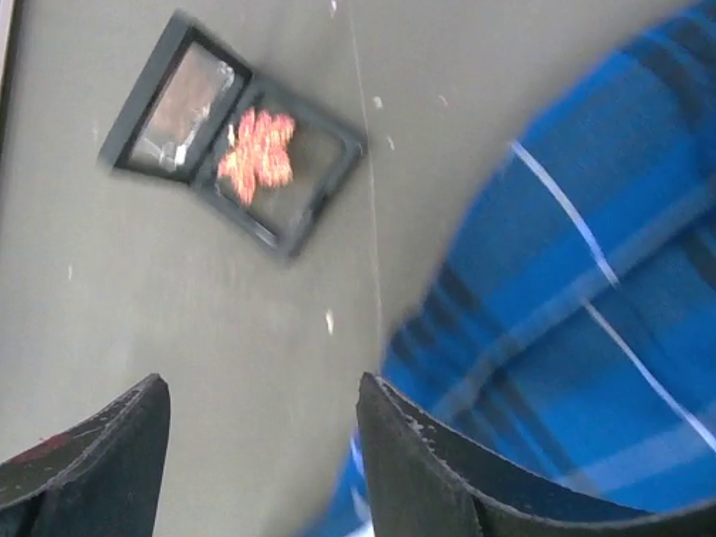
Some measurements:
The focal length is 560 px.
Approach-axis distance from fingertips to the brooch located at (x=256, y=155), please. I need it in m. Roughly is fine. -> Around 0.16 m to go.
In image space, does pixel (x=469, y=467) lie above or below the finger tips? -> In the image, pixel (x=469, y=467) is below the finger tips.
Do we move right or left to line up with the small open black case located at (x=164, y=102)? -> Hmm, left.
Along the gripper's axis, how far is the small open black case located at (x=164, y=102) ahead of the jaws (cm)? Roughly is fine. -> 14 cm along the approach axis.
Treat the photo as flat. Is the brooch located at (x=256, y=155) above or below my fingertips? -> The brooch located at (x=256, y=155) appears above the fingertips in the photo.
